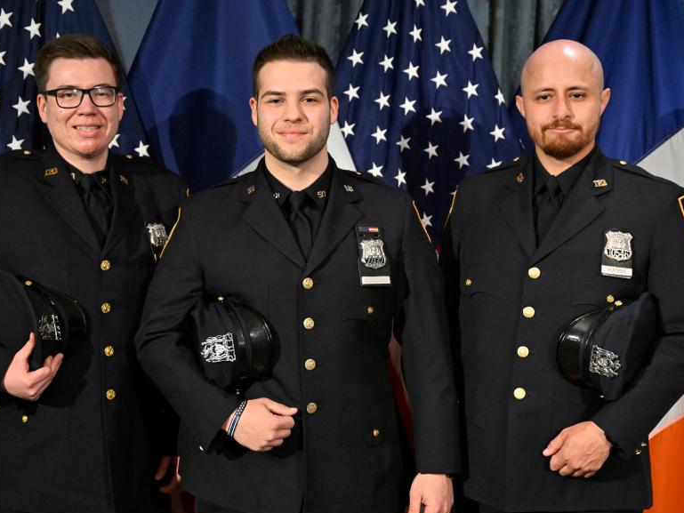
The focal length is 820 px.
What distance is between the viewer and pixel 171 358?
2037 mm

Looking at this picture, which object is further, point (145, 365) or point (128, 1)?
point (128, 1)

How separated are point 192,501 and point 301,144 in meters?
1.60

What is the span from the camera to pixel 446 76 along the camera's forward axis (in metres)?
3.16

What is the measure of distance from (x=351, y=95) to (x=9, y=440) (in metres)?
1.74

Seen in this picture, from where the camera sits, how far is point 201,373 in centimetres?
204

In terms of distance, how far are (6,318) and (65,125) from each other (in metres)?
0.58

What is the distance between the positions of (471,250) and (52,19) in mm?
1789

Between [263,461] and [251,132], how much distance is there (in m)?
1.45

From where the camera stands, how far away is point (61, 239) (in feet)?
7.47

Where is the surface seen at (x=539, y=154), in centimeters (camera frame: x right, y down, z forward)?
(57, -30, 239)

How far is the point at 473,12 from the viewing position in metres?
3.41

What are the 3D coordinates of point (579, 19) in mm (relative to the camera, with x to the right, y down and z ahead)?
(913, -914, 3190)

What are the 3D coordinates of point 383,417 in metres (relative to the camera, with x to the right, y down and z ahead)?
(0.11, 0.42, 2.14)

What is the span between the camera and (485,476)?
88.3 inches

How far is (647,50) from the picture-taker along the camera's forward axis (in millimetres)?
3133

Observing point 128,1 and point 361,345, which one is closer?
point 361,345

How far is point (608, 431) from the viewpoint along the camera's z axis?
2060 mm

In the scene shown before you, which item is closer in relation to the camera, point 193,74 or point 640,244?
point 640,244

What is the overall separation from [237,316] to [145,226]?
1.89ft

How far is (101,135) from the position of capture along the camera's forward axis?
2.38m
